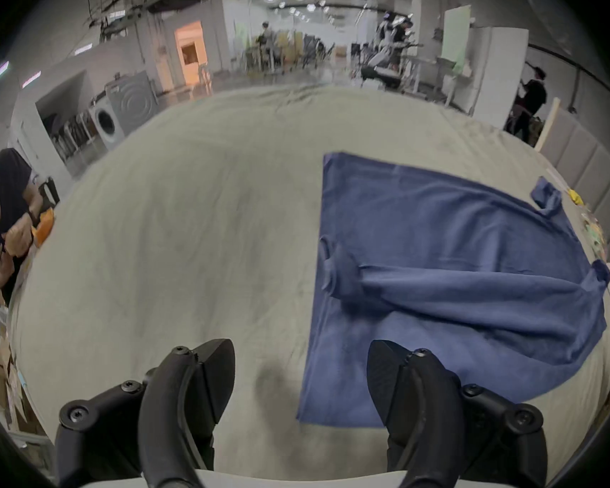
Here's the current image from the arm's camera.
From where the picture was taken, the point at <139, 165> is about 0.314 meters away.
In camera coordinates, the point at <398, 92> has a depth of 2.551 meters.
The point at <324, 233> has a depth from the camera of 0.187 meters.
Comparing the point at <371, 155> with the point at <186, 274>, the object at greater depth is the point at <371, 155>.
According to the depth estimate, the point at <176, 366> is 0.060 meters from the camera.
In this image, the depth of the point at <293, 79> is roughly 3.093 meters.
